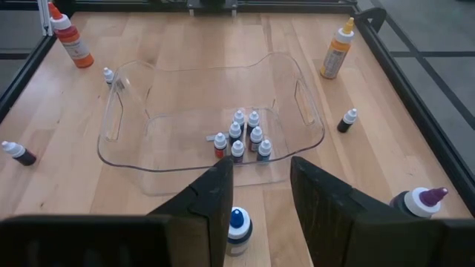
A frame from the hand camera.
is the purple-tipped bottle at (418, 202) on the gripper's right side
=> yep
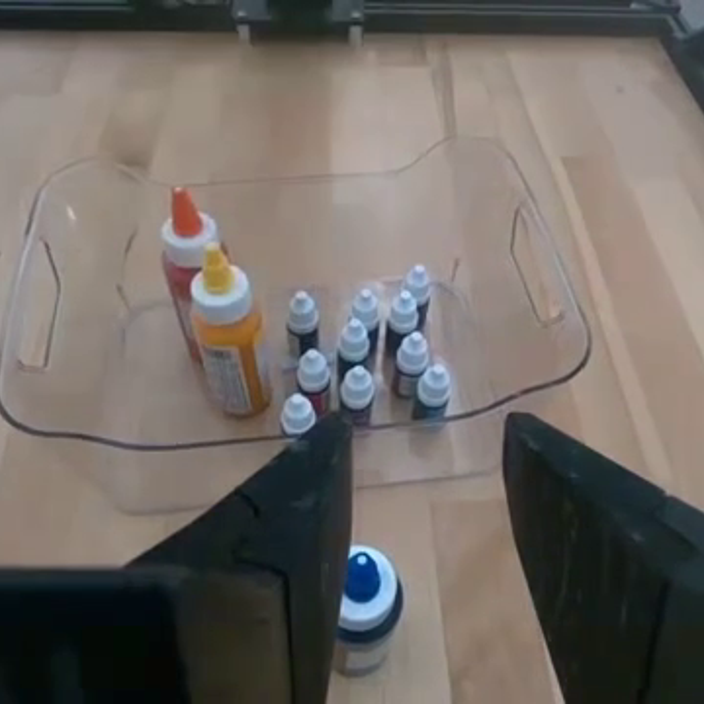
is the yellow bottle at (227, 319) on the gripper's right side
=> nope
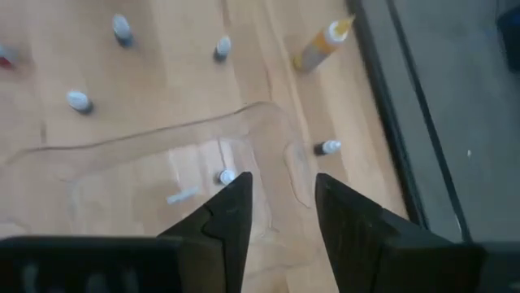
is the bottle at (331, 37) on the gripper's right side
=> yep
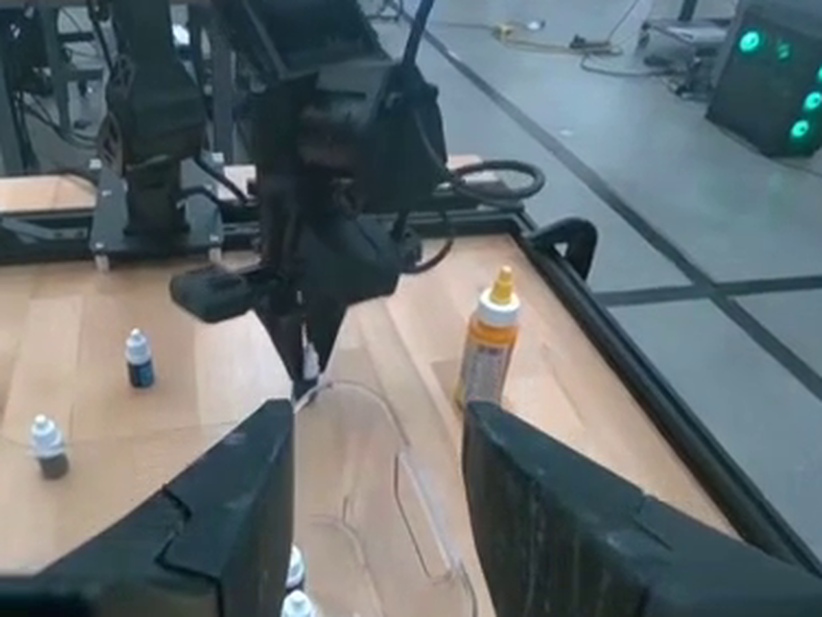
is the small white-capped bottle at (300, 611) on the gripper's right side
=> nope
